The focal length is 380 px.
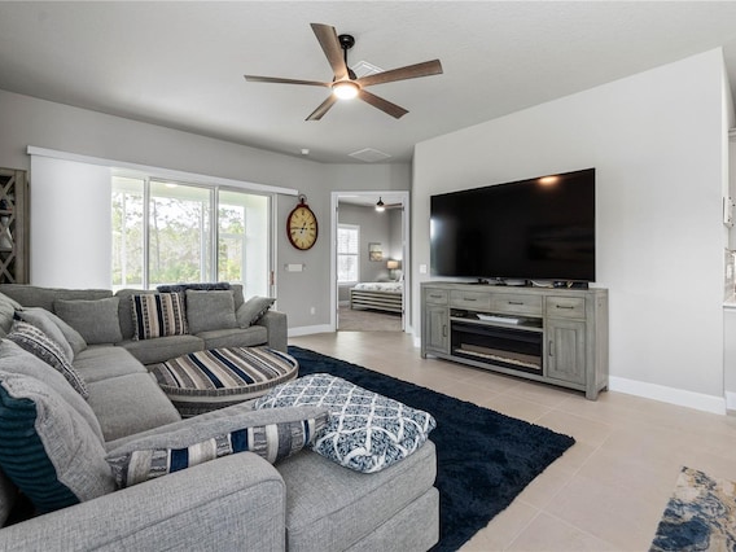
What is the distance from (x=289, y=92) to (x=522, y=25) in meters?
2.03

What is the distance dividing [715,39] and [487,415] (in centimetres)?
315

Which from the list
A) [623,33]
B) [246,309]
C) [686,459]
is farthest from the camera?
[246,309]

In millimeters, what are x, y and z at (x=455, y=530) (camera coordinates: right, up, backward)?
(362, -1058, -1585)

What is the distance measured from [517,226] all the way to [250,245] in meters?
3.58

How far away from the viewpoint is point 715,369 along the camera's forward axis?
2873mm

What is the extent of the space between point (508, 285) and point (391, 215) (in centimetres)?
756

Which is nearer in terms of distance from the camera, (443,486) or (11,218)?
(443,486)

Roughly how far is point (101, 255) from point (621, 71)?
17.4 ft

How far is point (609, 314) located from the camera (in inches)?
134

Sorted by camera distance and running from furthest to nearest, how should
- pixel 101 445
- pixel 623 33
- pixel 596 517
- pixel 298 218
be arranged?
1. pixel 298 218
2. pixel 623 33
3. pixel 596 517
4. pixel 101 445

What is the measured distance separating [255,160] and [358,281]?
5.50 meters

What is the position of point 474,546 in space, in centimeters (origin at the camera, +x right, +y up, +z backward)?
(43, -108, -153)

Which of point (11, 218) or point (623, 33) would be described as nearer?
point (623, 33)

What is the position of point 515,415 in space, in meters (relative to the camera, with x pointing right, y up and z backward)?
(1.07, -1.02, -2.80)

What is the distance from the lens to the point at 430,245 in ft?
15.3

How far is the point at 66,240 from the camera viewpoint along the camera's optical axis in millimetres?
3882

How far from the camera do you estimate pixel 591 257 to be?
3234mm

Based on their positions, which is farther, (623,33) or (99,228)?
(99,228)

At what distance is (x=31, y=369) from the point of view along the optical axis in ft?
3.85

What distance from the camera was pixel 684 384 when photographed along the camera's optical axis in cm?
301

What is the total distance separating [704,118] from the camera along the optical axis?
2.92 metres

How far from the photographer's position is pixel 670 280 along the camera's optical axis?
3074 millimetres
